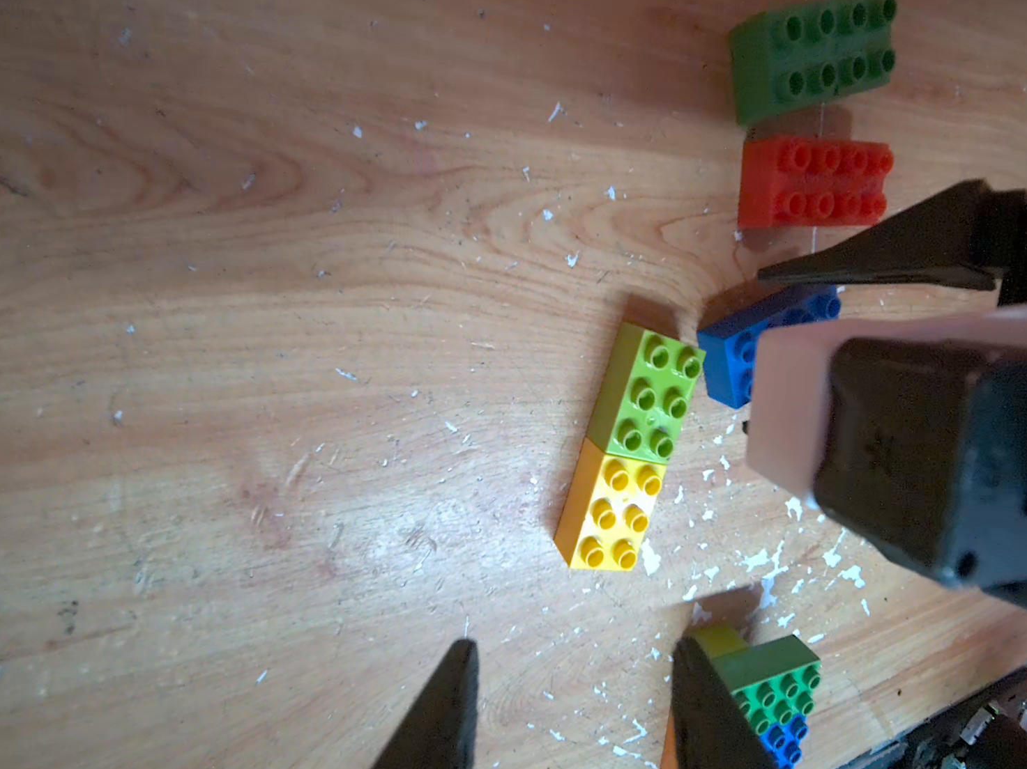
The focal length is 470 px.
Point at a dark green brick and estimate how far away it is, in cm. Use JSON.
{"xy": [811, 55], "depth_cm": 17.3}
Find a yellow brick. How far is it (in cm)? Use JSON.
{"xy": [616, 485], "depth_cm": 18.9}
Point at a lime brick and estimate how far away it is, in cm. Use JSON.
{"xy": [653, 371], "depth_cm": 18.4}
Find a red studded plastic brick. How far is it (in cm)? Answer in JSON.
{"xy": [807, 180], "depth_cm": 18.9}
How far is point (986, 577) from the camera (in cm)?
8.7
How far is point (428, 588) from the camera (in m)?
0.191
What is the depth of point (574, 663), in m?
0.233
